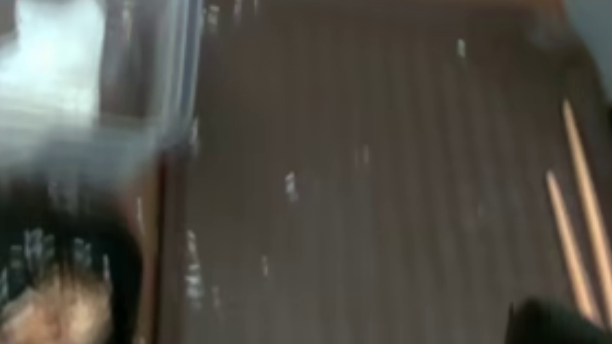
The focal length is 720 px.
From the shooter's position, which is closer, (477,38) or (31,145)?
(31,145)

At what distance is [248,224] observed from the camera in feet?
1.39

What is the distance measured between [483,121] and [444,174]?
2.10 inches

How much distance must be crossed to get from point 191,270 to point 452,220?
16.9 centimetres

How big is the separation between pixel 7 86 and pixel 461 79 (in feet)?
0.99

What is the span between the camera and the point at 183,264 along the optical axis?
40.1cm

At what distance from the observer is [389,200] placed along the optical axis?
461mm

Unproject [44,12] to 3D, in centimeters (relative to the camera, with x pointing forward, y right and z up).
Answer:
(40.5, -15.7, 9.6)

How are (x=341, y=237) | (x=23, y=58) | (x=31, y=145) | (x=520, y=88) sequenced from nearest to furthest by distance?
(x=31, y=145)
(x=23, y=58)
(x=341, y=237)
(x=520, y=88)

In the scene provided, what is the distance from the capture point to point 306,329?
415mm

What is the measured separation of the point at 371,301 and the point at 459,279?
2.34 inches

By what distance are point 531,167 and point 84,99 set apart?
0.968 feet

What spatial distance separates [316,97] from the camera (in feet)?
1.54

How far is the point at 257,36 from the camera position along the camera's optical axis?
18.49 inches

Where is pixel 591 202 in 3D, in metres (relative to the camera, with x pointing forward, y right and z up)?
(0.508, 0.180, -0.017)

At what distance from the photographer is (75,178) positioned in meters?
0.38

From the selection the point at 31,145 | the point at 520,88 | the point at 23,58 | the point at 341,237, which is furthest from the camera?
the point at 520,88

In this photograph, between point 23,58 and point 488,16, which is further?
point 488,16

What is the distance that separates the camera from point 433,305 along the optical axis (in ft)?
1.47

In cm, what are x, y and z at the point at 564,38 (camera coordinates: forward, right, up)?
(55.1, 18.4, 9.9)

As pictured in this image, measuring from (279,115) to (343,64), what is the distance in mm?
62

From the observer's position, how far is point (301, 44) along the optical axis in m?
0.48

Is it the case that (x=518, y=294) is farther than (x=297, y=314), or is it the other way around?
(x=518, y=294)
